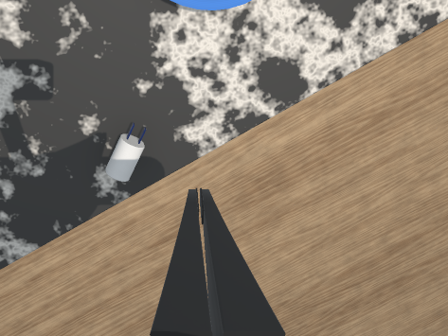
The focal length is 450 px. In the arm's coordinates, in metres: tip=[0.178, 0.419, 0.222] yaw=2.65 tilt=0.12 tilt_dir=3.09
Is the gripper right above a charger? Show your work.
Charger: at (125, 156)
Spot straight below the gripper: (154, 49)
Error right in the picture ~ -0.032 m
Error up in the picture ~ -0.102 m
Picture right, in the arm's axes = (cos(yaw), sin(yaw)) = (cos(2.65), sin(2.65)) = (-0.882, 0.472)
Picture up, in the arm's axes = (-sin(yaw), cos(yaw)) = (-0.472, -0.882)
Move = error right * picture right + error up * picture up = -0.032 * (-0.882, 0.472) + (-0.102) * (-0.472, -0.882) = (0.076, 0.075) m
New position = tip + move = (0.178, 0.419) + (0.076, 0.075) = (0.254, 0.494) m
Length of the move = sqrt(0.076**2 + 0.075**2) = 0.107 m
Lined up (within 0.02 m)? 0.107 >= 0.02, so no
